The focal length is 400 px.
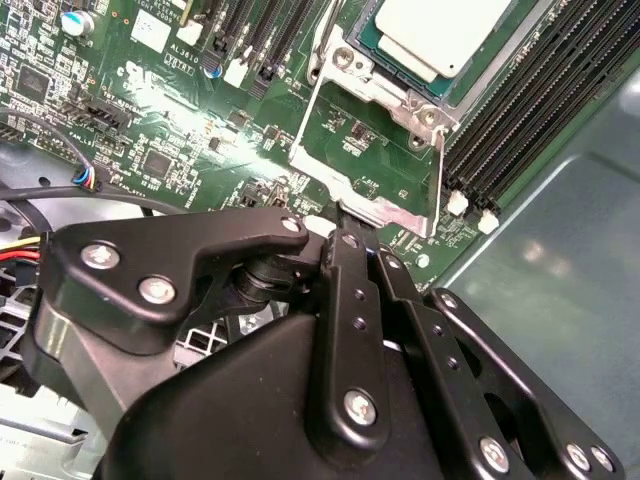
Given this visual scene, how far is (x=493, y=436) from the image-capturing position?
0.071 meters

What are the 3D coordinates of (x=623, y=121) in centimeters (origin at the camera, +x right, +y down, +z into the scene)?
(13.2, -5.1, 17.0)

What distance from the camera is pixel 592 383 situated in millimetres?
154

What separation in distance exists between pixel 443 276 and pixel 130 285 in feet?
0.630

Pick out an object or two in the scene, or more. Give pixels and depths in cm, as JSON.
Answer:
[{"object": "cpu cover", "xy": [371, 205], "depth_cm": 16.6}]

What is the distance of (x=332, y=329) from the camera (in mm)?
79

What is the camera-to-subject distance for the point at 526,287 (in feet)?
0.580

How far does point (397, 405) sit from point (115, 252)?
61 millimetres

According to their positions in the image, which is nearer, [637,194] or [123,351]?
[123,351]

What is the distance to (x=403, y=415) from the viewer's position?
0.075m

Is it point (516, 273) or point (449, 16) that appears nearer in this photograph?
point (449, 16)

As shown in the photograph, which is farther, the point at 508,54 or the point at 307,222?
the point at 508,54

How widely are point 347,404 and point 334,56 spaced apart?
0.141 metres

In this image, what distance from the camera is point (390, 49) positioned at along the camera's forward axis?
0.524 ft

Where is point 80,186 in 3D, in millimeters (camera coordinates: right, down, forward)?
(-110, -24, 180)

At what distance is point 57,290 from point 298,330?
4.5cm

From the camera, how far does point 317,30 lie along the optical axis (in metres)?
0.160

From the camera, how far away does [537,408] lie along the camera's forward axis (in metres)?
0.092
